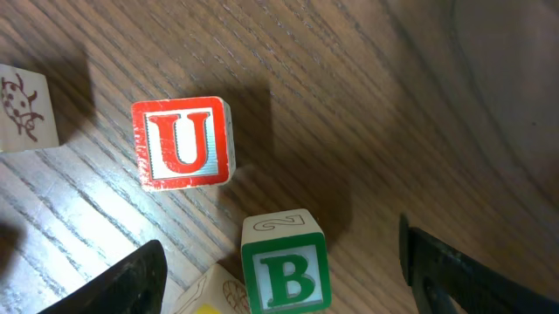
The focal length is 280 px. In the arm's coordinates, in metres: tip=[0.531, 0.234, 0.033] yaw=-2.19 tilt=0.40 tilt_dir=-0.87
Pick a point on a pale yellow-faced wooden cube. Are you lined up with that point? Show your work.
Pale yellow-faced wooden cube: at (216, 295)
Where the gripper would land: (274, 252)
Gap right in the image ≈ -0.022 m
Gap up in the image ≈ -0.019 m
Image right, in the arm's axes = (cos(yaw), sin(yaw)) = (cos(-2.19), sin(-2.19)) = (-0.580, -0.814)
Image up, in the arm's axes = (-sin(yaw), cos(yaw)) = (0.814, -0.580)
Move = gap right × image right + gap up × image up = -0.022 × (-0.580, -0.814) + (-0.019) × (0.814, -0.580) = (-0.003, 0.029) m
Goal = tip + move = (0.531, 0.234) + (-0.003, 0.029) = (0.528, 0.263) m
Distance to move = √((-0.003)² + 0.029²) = 0.029 m
Lined up (within 0.02 m)? 0.029 ≥ 0.02, so no
